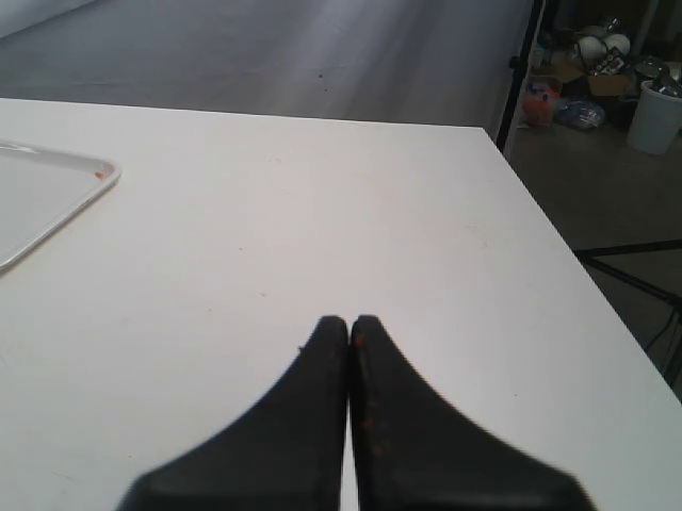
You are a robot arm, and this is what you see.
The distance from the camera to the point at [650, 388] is 35cm.
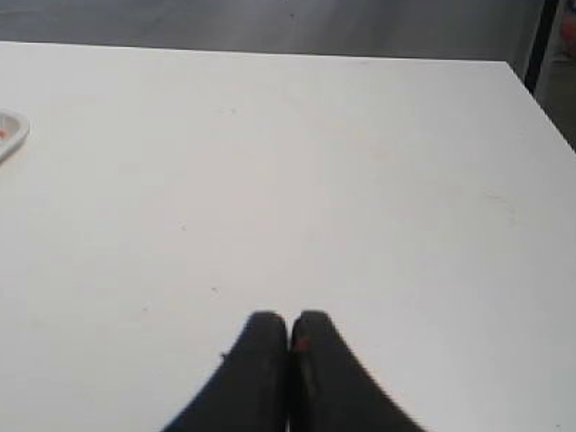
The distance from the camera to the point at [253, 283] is 41cm.
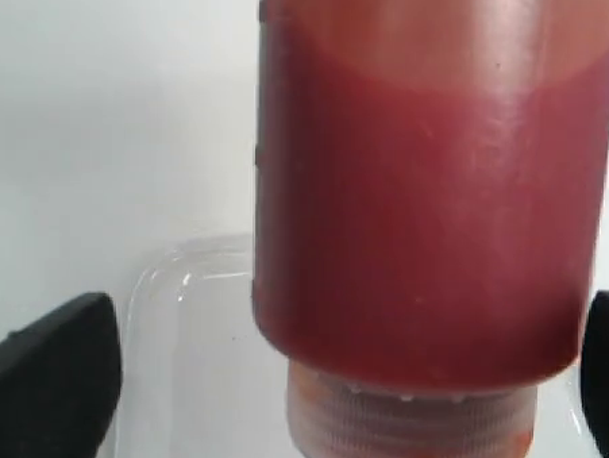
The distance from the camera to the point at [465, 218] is 10cm.
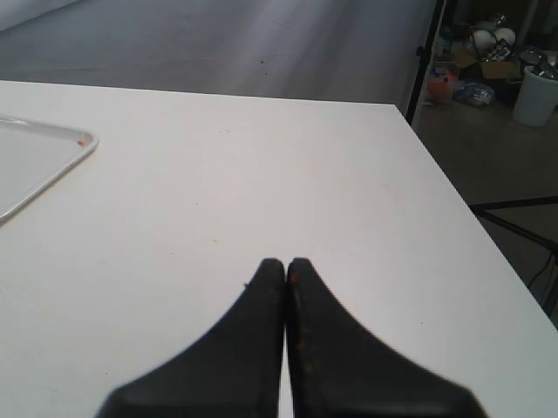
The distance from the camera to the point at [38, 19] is 108cm.
